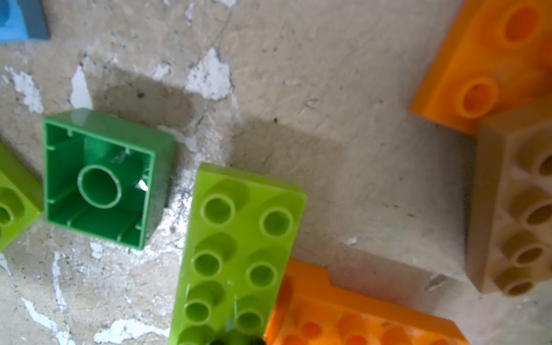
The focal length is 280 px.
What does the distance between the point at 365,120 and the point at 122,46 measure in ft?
0.262

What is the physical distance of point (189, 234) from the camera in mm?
78

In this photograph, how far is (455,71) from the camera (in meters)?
0.084

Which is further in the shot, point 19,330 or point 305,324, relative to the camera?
point 19,330

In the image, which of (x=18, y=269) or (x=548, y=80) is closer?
(x=548, y=80)

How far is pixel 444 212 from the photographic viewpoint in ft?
0.355

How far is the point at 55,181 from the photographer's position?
0.075 meters

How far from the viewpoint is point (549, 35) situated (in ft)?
0.265

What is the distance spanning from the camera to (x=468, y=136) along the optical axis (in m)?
0.100

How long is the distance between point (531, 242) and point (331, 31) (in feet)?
0.263

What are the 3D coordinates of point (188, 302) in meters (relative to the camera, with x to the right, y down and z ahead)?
(-0.026, 0.036, 0.078)

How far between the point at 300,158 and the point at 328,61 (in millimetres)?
29

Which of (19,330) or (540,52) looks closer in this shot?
(540,52)

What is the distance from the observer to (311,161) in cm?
10.0

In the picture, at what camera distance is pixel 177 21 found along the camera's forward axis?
0.084 m

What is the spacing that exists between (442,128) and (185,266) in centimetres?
9.0

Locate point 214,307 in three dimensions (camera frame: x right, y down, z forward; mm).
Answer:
(-19, 40, 83)

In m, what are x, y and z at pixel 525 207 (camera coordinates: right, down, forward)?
(0.064, 0.009, 0.083)

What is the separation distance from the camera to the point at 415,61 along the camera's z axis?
0.092 meters

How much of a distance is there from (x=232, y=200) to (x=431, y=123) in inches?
2.66

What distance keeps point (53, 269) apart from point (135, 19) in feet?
0.340
